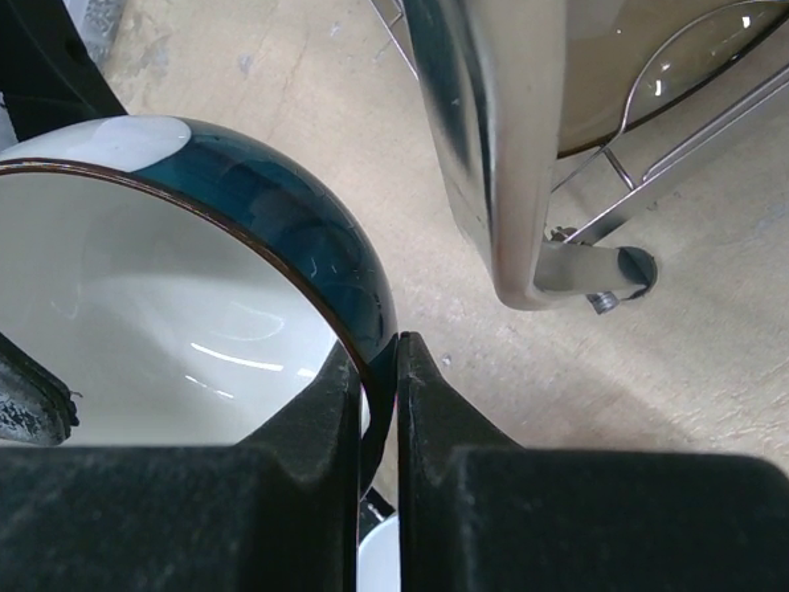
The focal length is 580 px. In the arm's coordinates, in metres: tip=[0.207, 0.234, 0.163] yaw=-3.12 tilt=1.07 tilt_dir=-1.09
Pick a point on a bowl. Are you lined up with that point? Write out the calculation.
Bowl: pixel (138, 240)
Spot straight below the gripper: (587, 318)
Gap right in the image ≈ -0.052 m
Gap up in the image ≈ 0.027 m
Image right, in the arm's axes = (cos(yaw), sin(yaw)) = (cos(-3.12), sin(-3.12)) = (-1.000, -0.022)
Image up, in the arm's axes = (-sin(yaw), cos(yaw)) = (0.022, -1.000)
Move = gap right × image right + gap up × image up = -0.052 × (-1.000, -0.022) + 0.027 × (0.022, -1.000) = (0.053, -0.026) m
New position = tip + move = (0.207, 0.234) + (0.053, -0.026) = (0.260, 0.208) m
Distance to move = √(0.053² + (-0.026)²) = 0.059 m
Lined up (within 0.02 m)? 0.059 ≥ 0.02, so no
